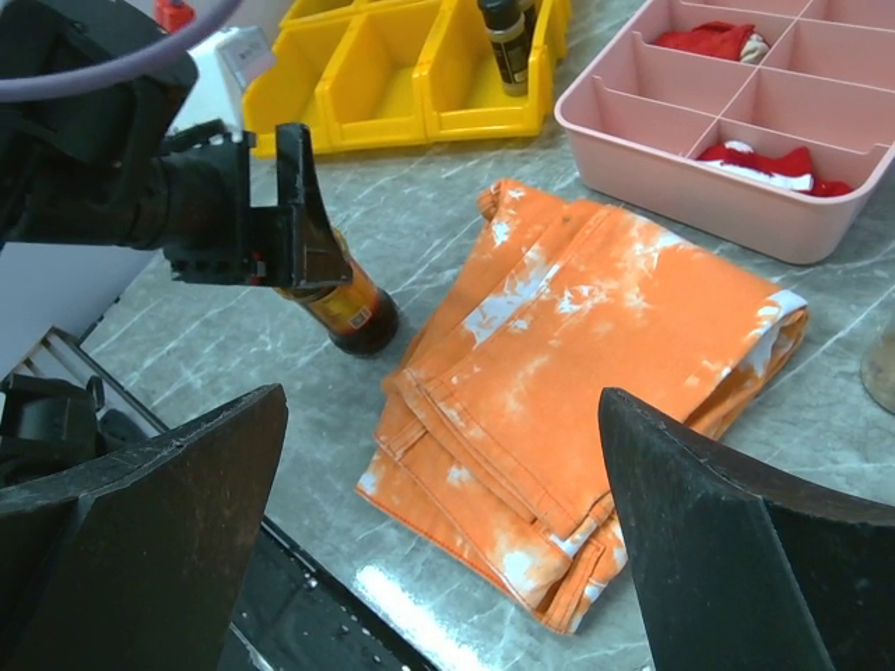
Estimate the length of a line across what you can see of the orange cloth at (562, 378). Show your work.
True size ~ 28.0 cm
Endpoints: (443, 548), (667, 230)
Apparent size = sqrt((667 - 443)**2 + (548 - 230)**2) = 389 px
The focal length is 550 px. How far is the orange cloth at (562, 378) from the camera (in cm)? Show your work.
Depth = focal length * true size / apparent size = 550 * 28.0 / 389 = 39.6 cm
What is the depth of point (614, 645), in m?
0.33
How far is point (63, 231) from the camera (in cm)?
25.9
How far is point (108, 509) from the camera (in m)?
0.08
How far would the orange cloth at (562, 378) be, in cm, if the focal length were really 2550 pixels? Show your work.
Depth = focal length * true size / apparent size = 2550 * 28.0 / 389 = 183.5 cm
